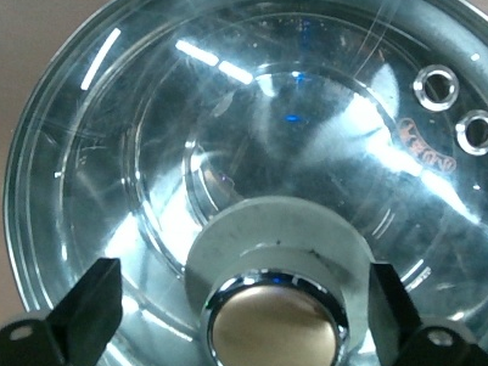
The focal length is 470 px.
the lid knob located at x=274, y=327 left or right of hand: Right
